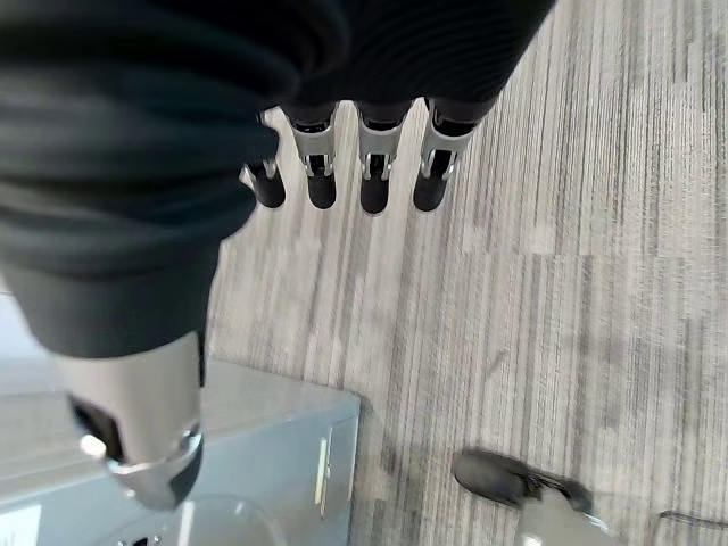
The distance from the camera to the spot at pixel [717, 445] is 45 cm.
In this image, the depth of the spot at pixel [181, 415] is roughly 8 cm.
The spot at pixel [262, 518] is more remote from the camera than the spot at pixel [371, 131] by 29 cm.
